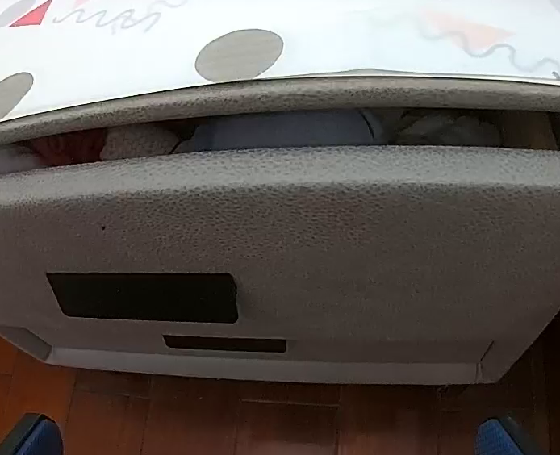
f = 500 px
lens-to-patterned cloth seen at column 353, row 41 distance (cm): 16.5
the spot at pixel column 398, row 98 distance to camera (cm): 15.7
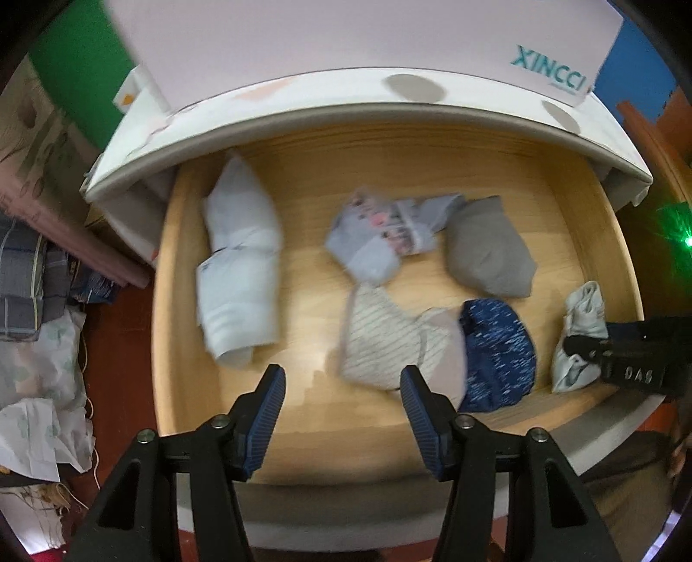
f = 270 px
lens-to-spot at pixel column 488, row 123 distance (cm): 10.0
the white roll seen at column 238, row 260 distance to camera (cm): 17.9
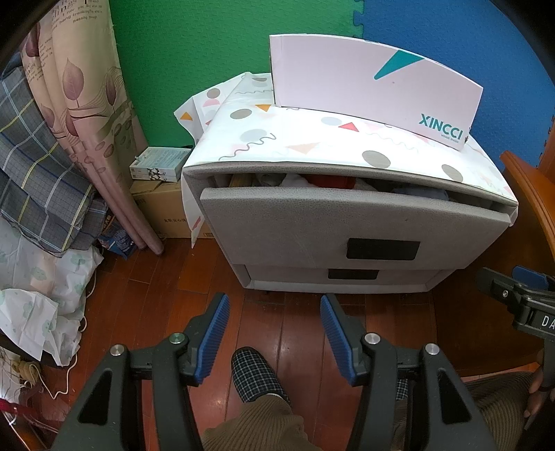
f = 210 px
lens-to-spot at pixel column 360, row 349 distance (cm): 6.8
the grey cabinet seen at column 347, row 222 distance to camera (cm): 22.4
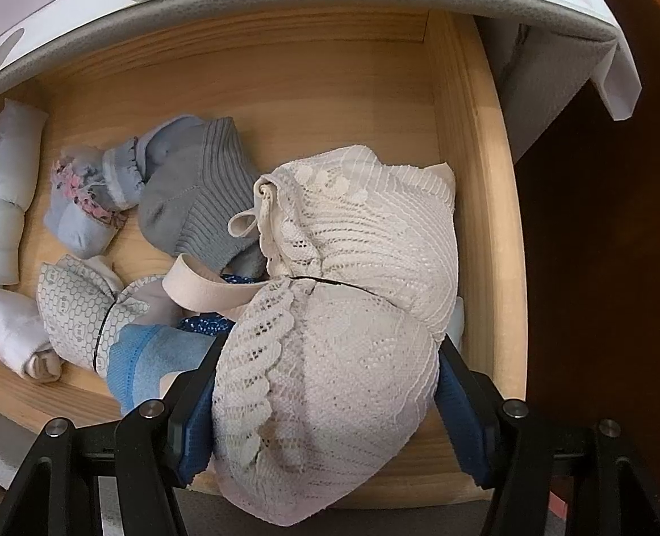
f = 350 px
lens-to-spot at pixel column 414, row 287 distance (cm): 10.5
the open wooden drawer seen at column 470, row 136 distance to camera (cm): 15.3
